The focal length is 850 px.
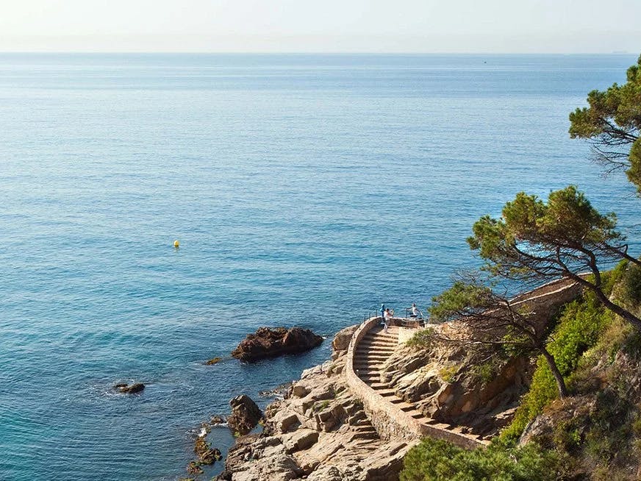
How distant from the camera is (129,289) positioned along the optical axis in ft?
235

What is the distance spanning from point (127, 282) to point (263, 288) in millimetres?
12175

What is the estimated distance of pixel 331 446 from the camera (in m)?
41.8

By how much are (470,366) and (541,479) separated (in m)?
11.8

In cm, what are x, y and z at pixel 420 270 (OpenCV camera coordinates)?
(867, 258, 7361)

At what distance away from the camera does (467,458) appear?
27.4 meters

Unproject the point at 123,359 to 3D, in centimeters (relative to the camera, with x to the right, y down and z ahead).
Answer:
(-1371, 828, 5858)

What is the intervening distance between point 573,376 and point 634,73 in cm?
1721

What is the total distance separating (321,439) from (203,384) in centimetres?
1383

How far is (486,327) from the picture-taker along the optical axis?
110ft

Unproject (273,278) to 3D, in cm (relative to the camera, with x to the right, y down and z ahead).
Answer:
(-412, 329, 7334)

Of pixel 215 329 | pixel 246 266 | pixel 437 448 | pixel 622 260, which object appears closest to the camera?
pixel 437 448

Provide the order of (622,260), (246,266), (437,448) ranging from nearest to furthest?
(437,448)
(622,260)
(246,266)

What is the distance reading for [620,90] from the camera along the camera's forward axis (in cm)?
3752

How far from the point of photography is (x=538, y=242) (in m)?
30.2

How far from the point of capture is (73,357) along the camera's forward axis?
58731 millimetres

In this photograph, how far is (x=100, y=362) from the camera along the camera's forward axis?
2291 inches

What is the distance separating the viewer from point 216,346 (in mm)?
60553

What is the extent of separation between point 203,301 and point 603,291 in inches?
1501

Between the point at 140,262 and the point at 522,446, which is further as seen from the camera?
the point at 140,262

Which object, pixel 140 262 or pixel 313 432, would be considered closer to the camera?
pixel 313 432

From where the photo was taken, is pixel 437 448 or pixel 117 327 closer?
pixel 437 448

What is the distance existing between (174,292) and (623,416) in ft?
156
